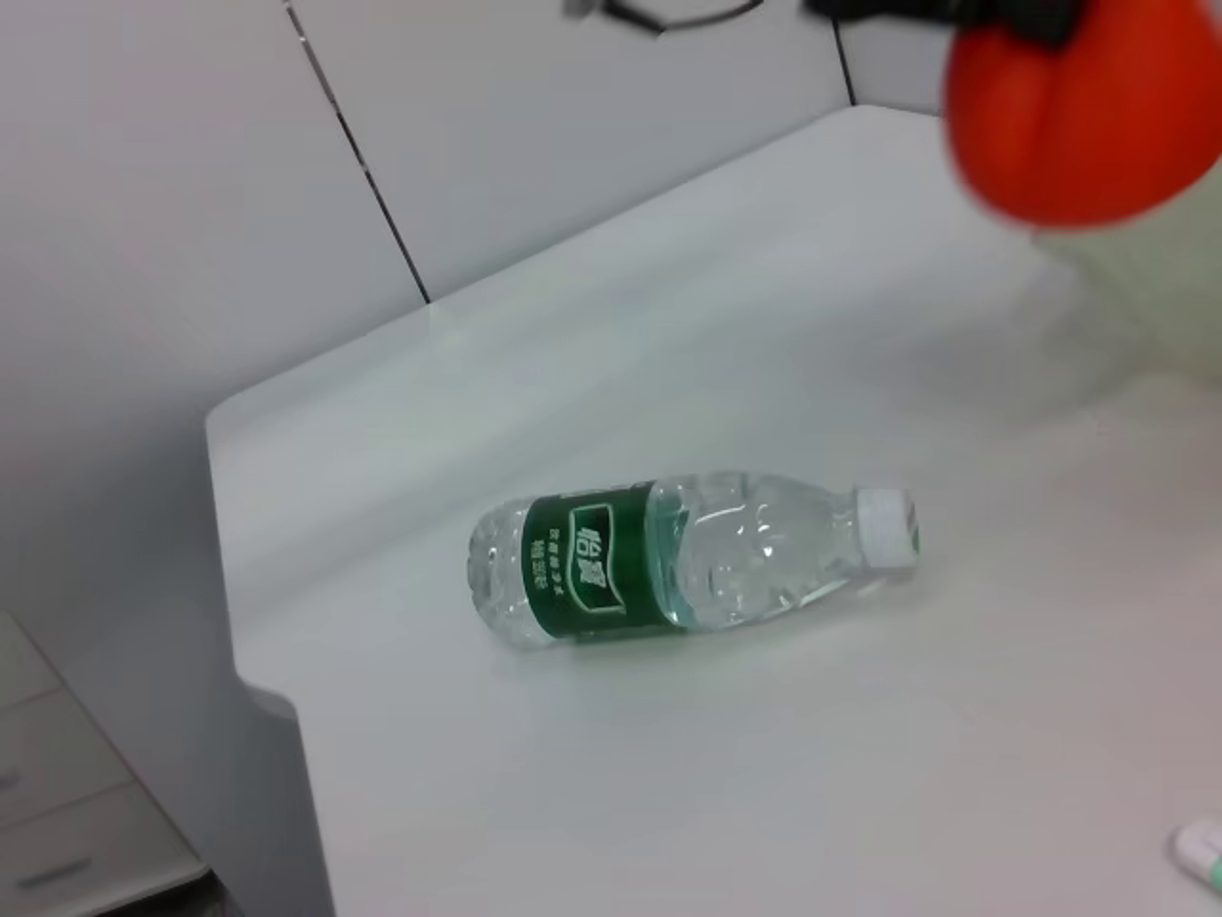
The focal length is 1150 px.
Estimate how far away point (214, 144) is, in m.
0.820
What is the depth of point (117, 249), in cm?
82.2
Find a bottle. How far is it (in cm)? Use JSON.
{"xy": [722, 549], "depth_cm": 43.2}
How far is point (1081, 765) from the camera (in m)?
0.351
